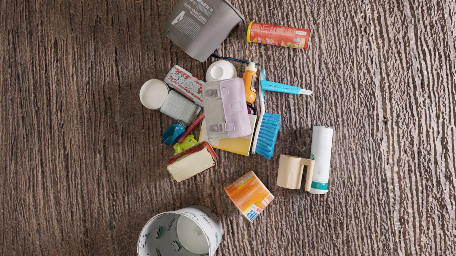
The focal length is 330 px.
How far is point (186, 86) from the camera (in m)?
1.18
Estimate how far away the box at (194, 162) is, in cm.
116.3
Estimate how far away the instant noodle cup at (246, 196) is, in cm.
109.7
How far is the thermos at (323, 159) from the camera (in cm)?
108.5
